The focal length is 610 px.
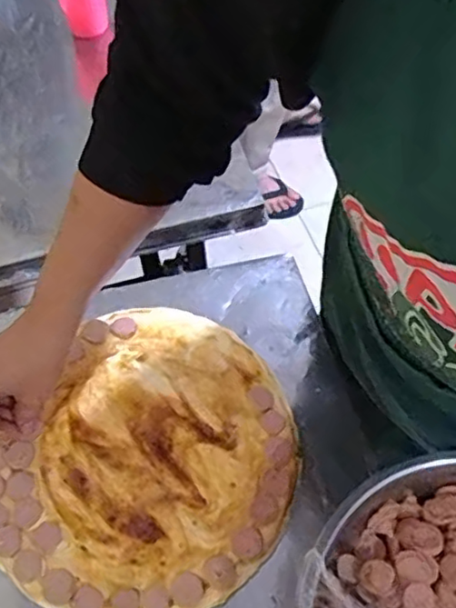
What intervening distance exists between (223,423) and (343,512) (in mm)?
146

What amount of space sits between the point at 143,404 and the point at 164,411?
0.02 metres

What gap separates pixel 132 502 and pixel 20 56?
73.4 cm

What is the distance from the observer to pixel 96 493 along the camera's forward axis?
525 millimetres

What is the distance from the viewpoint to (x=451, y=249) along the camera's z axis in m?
0.22

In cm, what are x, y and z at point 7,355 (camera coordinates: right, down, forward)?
(-17.6, 4.1, 48.4)

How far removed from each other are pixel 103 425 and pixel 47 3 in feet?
2.61

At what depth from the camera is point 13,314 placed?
64.8 centimetres

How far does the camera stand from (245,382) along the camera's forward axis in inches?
22.82

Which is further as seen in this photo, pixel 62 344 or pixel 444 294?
pixel 62 344

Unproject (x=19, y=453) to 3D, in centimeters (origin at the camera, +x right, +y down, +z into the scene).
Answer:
(-18.7, 13.4, 54.2)

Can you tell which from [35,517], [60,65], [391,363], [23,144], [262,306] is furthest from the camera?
[60,65]

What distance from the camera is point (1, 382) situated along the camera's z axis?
0.48m

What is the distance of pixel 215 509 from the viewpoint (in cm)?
51.5

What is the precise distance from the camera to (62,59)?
0.96 metres

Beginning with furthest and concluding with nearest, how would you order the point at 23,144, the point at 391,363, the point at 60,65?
the point at 60,65
the point at 23,144
the point at 391,363

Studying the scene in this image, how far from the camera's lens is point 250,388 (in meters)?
0.58

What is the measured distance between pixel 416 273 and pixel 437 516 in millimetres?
295

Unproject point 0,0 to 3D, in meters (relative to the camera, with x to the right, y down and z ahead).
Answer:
(-0.381, -0.507, 1.025)

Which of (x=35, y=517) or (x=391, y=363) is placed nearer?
(x=391, y=363)

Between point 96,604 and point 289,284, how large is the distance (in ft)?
1.18

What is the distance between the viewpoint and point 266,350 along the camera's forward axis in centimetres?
61.6

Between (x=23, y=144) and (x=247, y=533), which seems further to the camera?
(x=23, y=144)
